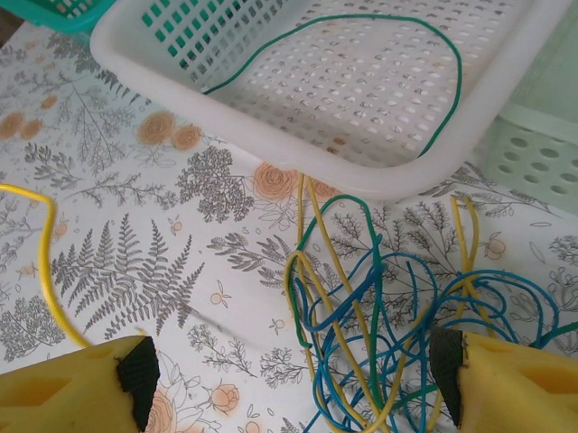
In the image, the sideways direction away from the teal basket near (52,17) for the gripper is right.
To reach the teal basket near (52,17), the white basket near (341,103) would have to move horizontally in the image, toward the left.
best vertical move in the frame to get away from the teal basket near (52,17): down
